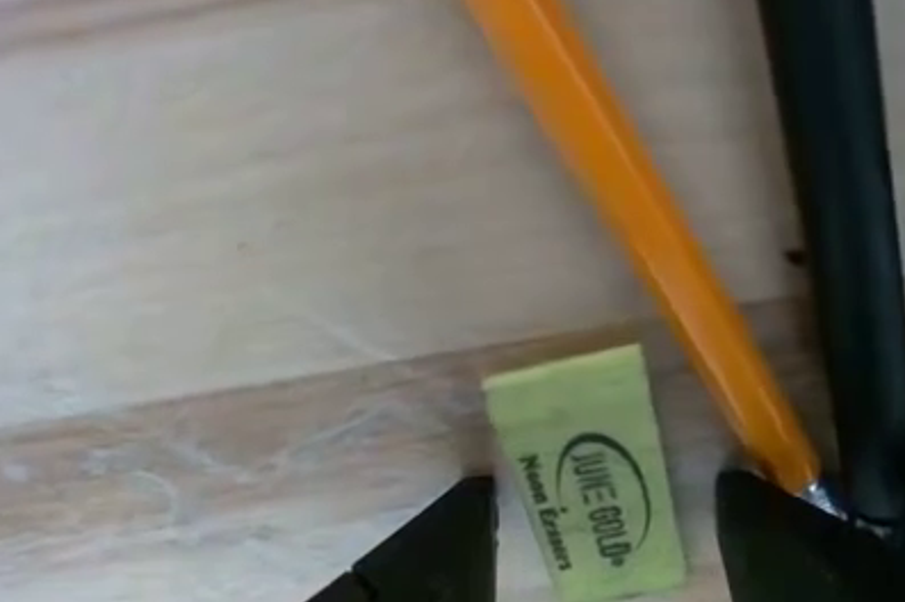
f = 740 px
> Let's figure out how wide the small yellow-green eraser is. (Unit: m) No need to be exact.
0.02
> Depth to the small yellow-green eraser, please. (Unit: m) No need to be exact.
0.10
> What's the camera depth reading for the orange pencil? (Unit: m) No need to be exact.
0.08
